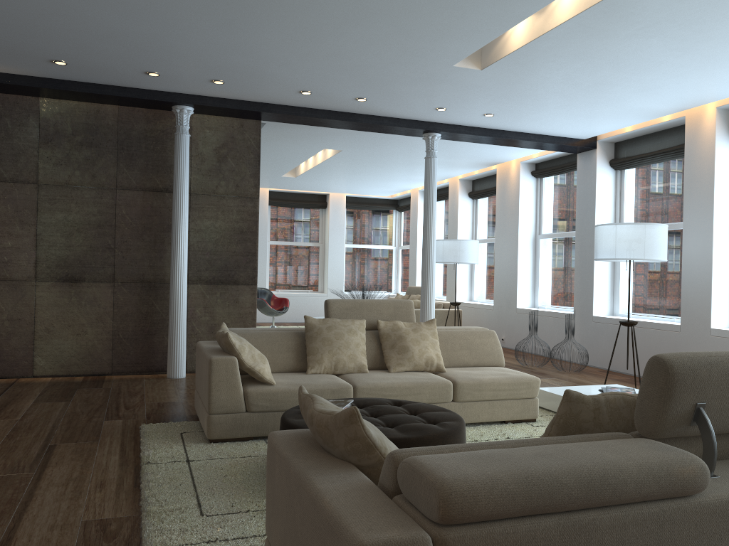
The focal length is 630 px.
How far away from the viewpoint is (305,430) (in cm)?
228

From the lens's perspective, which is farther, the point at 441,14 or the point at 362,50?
the point at 362,50

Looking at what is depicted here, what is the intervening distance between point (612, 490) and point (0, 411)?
16.1 ft

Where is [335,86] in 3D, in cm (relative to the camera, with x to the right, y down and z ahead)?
(-28, -184, 620)

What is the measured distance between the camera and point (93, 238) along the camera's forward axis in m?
6.70

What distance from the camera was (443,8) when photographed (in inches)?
171

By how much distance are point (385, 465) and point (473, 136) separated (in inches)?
261

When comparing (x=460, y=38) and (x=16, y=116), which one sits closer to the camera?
(x=460, y=38)

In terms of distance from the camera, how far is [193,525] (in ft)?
9.23

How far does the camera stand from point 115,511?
300 cm

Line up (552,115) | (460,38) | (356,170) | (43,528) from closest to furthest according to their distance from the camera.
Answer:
(43,528) → (460,38) → (552,115) → (356,170)

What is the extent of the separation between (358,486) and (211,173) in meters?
5.93

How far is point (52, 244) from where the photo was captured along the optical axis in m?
6.57

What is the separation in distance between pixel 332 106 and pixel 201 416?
386 cm

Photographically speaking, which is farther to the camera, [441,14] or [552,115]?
[552,115]

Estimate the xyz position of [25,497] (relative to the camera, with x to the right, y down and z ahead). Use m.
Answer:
(-1.70, 1.12, 3.16)

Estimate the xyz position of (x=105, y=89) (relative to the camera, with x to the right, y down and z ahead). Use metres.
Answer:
(-2.60, -1.84, 6.33)

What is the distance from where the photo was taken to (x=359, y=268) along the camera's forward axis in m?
15.2

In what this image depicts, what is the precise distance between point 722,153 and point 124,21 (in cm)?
593

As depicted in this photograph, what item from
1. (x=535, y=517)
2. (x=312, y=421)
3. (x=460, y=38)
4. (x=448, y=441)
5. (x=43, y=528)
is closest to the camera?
(x=535, y=517)

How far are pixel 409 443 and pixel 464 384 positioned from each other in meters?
1.72

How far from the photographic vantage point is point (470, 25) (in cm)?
461

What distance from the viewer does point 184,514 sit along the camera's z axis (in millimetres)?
2931
